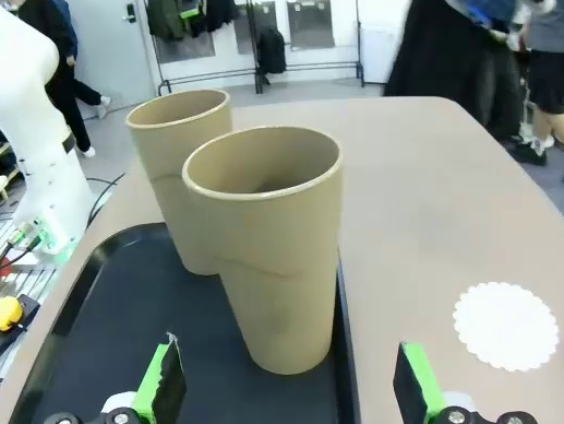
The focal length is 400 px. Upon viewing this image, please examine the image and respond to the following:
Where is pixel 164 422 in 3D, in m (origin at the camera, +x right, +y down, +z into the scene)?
(-0.037, 0.065, 0.107)

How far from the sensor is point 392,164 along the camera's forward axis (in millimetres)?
521

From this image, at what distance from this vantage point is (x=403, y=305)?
0.32 metres

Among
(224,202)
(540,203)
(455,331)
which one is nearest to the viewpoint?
(224,202)

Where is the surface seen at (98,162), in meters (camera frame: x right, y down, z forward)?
(-1.434, -0.408, 2.861)

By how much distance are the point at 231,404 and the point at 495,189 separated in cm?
40.0

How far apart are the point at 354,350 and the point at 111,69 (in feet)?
13.74

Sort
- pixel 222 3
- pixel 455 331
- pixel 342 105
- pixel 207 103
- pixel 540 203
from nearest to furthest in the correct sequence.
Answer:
pixel 455 331, pixel 207 103, pixel 540 203, pixel 342 105, pixel 222 3

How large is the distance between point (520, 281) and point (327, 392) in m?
0.21

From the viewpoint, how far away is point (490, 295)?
0.31m

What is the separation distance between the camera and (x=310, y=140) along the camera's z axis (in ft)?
0.75

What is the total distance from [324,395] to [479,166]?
1.304 feet

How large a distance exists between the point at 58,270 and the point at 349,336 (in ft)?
1.88

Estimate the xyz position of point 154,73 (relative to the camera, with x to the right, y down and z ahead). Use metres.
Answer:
(-1.312, -1.446, 3.785)

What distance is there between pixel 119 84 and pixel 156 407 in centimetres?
430.3

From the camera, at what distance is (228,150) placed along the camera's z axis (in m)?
0.24

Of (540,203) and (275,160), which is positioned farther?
(540,203)

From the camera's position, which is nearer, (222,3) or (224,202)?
(224,202)

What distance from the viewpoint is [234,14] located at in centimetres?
338.5

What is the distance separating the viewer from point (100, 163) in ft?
9.29

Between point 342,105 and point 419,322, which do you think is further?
point 342,105

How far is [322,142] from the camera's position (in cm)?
22.2

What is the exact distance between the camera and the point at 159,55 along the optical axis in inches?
149.18
